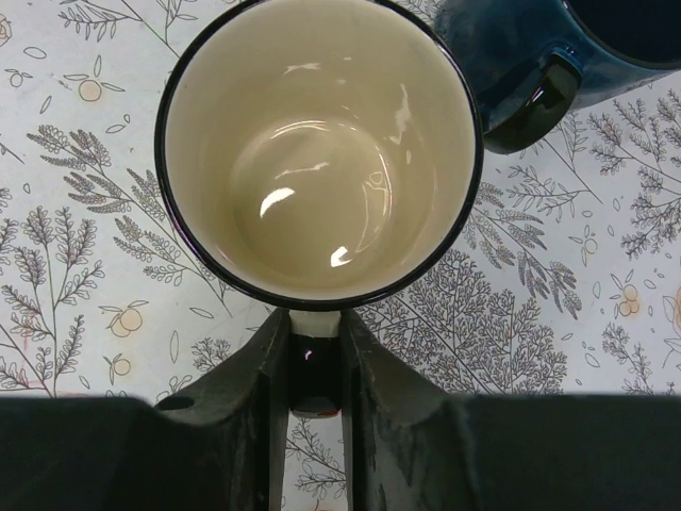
As a diptych made by cutting this image in two, which panel shows the handle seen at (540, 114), left or right?
Answer: right
To get rid of the handle with a single half-width crop, which side should I cut away, right or left?
Answer: right
If a crop mistakenly cut the dark blue mug out of the photo, which half was removed, right or left?
Answer: right
If someone looks at a mirrored copy of this photo, which side, right or left, should they search for the dark blue mug?
Answer: left
